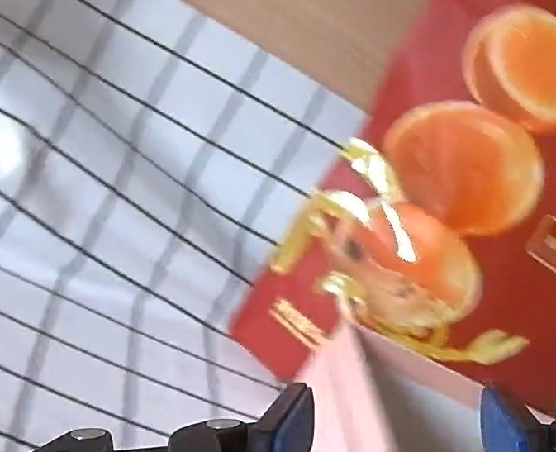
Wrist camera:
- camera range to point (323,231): 362 millimetres
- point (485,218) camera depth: 331 millimetres
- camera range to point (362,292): 351 millimetres
